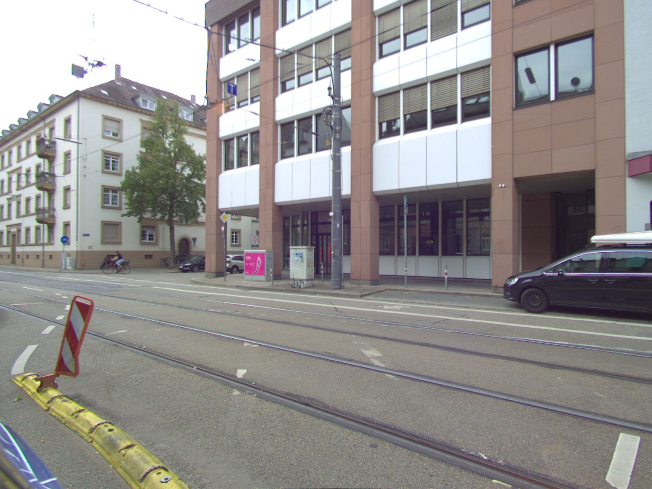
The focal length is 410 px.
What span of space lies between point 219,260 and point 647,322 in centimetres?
2012

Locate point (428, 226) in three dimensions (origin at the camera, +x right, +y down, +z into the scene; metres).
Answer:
(5.15, -0.89, 20.31)

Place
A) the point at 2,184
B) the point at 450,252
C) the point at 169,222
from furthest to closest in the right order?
the point at 2,184
the point at 169,222
the point at 450,252

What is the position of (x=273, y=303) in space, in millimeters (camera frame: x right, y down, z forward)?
(-1611, 1756, 12536)

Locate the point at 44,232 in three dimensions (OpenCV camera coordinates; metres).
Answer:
(-28.59, -1.18, 42.22)

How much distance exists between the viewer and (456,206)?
73.9 ft

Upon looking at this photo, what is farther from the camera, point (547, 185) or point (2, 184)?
point (2, 184)

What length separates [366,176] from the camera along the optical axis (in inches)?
666

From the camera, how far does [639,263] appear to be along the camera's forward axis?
897 centimetres

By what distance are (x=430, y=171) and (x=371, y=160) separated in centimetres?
274

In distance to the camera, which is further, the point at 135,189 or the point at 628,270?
the point at 135,189

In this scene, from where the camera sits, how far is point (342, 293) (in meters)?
14.9

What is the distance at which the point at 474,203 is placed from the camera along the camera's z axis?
21.0m

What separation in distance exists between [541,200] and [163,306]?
14.5 m

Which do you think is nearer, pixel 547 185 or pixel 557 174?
pixel 557 174

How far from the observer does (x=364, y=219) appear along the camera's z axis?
55.7 feet

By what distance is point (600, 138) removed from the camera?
11597 millimetres

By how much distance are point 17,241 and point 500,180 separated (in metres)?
54.5

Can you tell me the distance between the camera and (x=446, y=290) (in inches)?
576

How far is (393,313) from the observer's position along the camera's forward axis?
10.3 metres

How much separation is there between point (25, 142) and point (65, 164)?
13.3 metres

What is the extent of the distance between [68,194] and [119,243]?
6.33 m

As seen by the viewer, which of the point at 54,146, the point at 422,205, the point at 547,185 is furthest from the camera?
the point at 54,146
